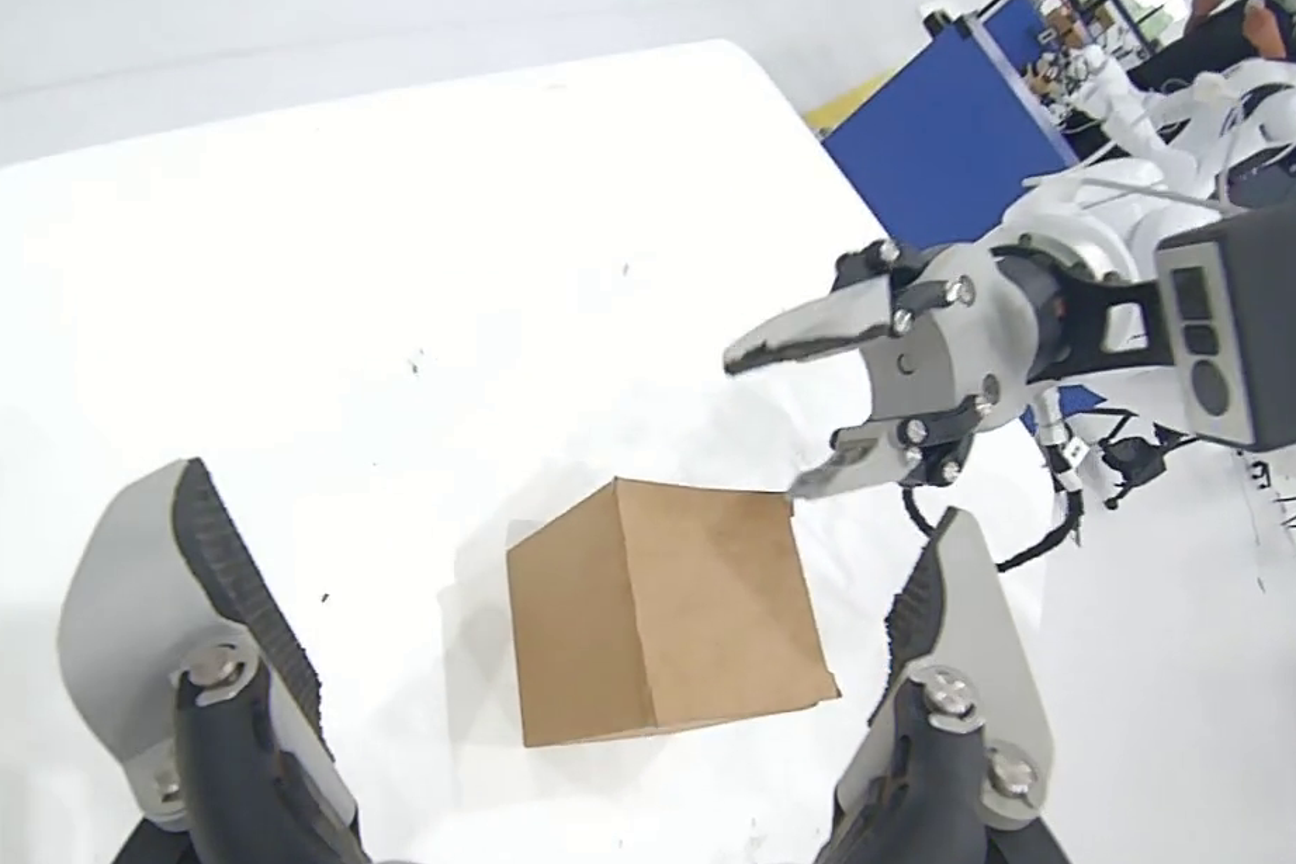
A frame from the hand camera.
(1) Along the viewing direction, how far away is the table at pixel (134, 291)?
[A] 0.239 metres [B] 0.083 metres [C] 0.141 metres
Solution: [A] 0.239 metres
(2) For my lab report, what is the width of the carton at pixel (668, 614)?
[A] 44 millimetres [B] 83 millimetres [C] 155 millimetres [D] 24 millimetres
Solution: [B] 83 millimetres
